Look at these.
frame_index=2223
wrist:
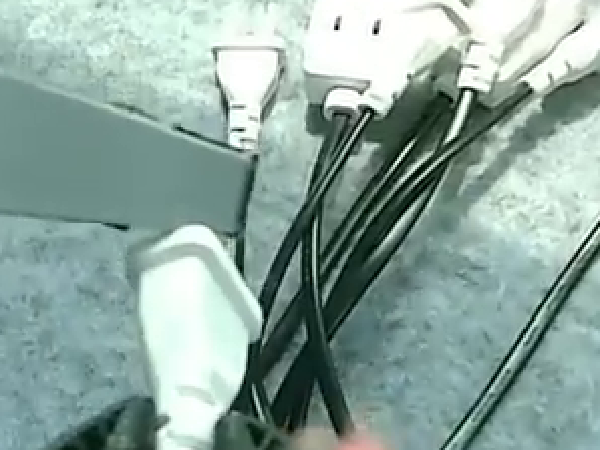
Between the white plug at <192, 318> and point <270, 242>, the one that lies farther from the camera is point <270, 242>.
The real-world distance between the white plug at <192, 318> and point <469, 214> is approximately 15.2 centimetres.
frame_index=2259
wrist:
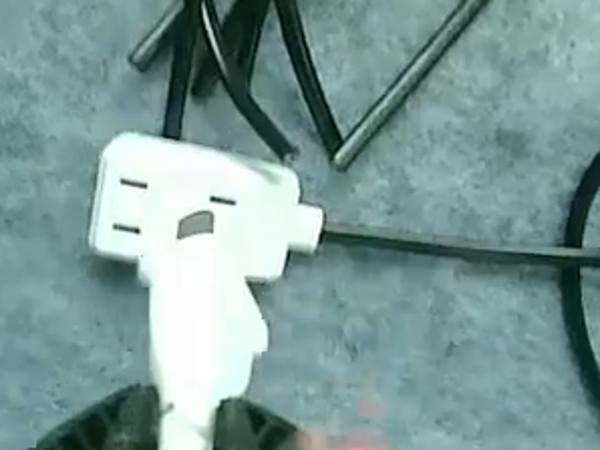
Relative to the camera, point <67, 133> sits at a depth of 23.5 centimetres.
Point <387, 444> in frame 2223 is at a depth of 24.2 centimetres.
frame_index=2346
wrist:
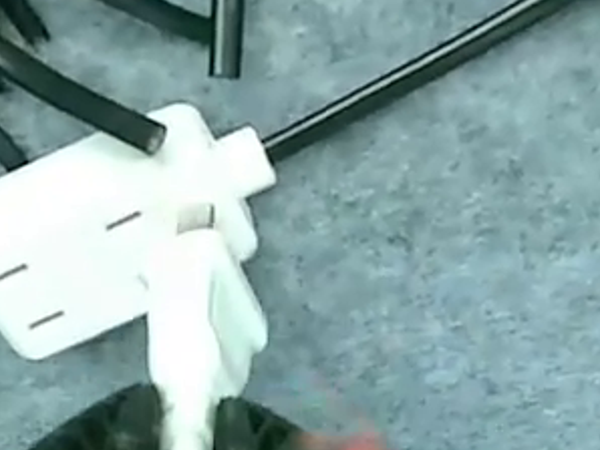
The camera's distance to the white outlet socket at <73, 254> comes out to 15.0 centimetres.
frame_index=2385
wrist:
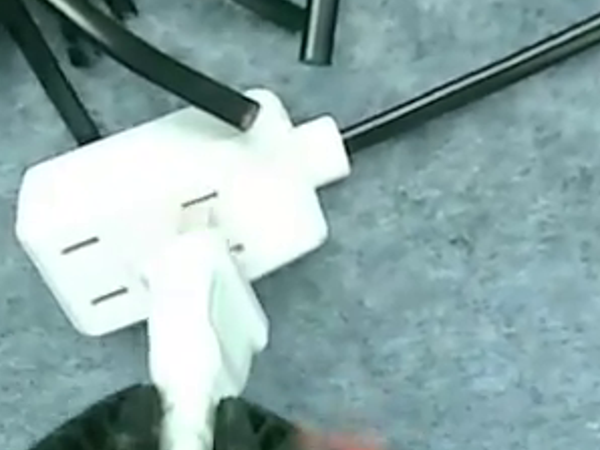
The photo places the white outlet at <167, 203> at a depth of 14.9 centimetres.
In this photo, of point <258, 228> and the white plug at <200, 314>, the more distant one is point <258, 228>.
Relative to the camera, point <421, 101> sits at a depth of 16.4 centimetres.
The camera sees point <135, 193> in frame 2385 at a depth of 14.8 centimetres.
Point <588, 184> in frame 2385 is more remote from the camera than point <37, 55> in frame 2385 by 2.6 centimetres.
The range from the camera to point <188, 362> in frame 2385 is 13.2 centimetres.
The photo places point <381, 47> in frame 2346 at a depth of 16.1 centimetres.
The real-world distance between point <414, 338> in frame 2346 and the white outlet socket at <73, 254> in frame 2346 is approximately 7.6 centimetres.
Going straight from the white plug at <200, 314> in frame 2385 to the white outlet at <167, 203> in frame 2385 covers 2.3 centimetres.
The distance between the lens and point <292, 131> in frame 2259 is 23.6 centimetres.
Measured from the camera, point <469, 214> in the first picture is 27.1 centimetres away.
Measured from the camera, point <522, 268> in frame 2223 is 26.2 centimetres away.
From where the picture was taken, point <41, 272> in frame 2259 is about 23.9 centimetres away.
